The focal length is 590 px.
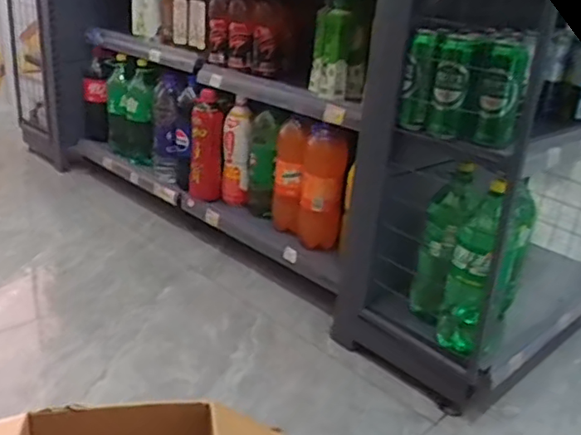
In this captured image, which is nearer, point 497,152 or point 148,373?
point 497,152

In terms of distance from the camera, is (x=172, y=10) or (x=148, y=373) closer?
(x=148, y=373)

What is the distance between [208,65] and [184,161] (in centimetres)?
30.0

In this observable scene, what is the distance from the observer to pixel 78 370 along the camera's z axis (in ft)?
3.916

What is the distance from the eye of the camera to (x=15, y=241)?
1887 mm

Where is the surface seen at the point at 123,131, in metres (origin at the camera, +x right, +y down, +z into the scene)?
(-0.590, -0.303, 2.068)

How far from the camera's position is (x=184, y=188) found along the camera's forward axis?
5.911 feet

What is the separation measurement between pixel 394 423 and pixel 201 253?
80.3 centimetres

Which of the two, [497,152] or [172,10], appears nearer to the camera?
[497,152]

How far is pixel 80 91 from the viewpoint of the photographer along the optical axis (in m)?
2.217

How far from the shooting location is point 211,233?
176.3 cm

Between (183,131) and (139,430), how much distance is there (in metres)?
1.174

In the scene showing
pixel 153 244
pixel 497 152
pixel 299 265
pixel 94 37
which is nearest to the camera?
pixel 497 152

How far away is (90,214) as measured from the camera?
2.103 m

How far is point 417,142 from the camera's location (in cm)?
109.6

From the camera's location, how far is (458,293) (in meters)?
1.122

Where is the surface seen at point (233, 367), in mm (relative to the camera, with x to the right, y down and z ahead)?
(-119, 312, 1222)

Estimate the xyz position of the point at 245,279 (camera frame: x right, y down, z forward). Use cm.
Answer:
(-12.6, 17.2, 163.4)

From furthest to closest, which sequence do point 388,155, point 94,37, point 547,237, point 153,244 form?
point 94,37
point 153,244
point 547,237
point 388,155

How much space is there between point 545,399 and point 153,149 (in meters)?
1.362

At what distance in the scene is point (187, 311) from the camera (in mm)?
1381

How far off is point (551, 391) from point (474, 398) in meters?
0.226

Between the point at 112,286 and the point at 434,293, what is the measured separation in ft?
2.545
